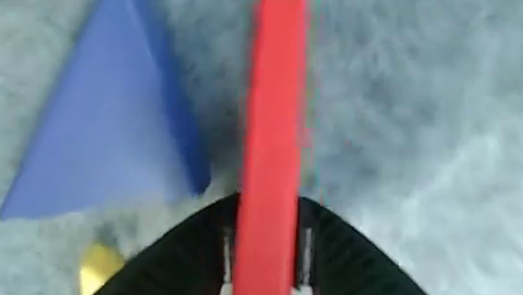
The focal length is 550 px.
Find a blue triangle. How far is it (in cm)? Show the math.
Location: (116, 138)
Edges: (57, 82), (203, 147)
Size in the image = √((203 − 57)² + (147 − 82)²) = 160 px
Actual size ≈ 3.0 cm
Distance from the camera = focal length × actual size ÷ size in the image = 550 × 3.0 ÷ 160 = 10.3 cm
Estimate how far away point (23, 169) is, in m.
0.112
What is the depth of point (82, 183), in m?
0.112
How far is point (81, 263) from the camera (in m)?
0.135
